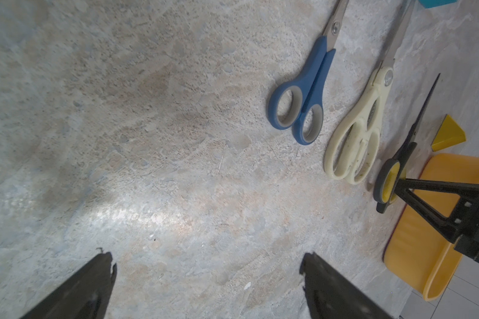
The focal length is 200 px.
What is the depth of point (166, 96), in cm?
12.1
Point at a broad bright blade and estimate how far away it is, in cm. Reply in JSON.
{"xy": [397, 40], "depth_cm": 20.9}
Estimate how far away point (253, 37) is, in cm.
13.9
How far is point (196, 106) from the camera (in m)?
0.132
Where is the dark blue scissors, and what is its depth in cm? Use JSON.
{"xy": [306, 85], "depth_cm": 16.2}
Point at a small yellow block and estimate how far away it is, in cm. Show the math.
Position in the image: (450, 136)
Edges: (442, 123), (450, 146)
Size in pixels = √((450 − 442)² + (146 − 123)²) = 24 px
Real size ≈ 4.1 cm
Depth = focal length × real size ÷ size in pixels = 200 × 4.1 ÷ 24 = 34.2 cm
